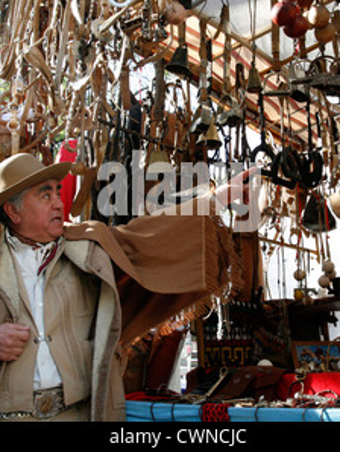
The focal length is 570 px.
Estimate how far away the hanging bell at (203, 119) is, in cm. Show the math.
Opposite edges: (207, 104), (196, 134)
Physical size ~ 14.7 cm
Size in pixels = sqrt((207 - 196)**2 + (134 - 104)**2) = 32 px
Depth = focal length * physical size / size in pixels = 570 * 14.7 / 32 = 261.8 cm
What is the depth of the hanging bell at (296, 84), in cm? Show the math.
Opposite edges: (296, 60), (300, 103)
Physical size ~ 17.5 cm
Size in pixels = sqrt((300 - 296)**2 + (103 - 60)**2) = 43 px
Depth = focal length * physical size / size in pixels = 570 * 17.5 / 43 = 232.0 cm
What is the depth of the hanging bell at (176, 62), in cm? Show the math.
Opposite edges: (184, 45), (184, 76)
Physical size ~ 13.9 cm
Size in pixels = 76 - 45 = 31 px
Depth = focal length * physical size / size in pixels = 570 * 13.9 / 31 = 255.6 cm
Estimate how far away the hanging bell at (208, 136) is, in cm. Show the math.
Opposite edges: (215, 125), (198, 143)
Physical size ~ 12.3 cm
Size in pixels = sqrt((215 - 198)**2 + (143 - 125)**2) = 25 px
Depth = focal length * physical size / size in pixels = 570 * 12.3 / 25 = 280.4 cm
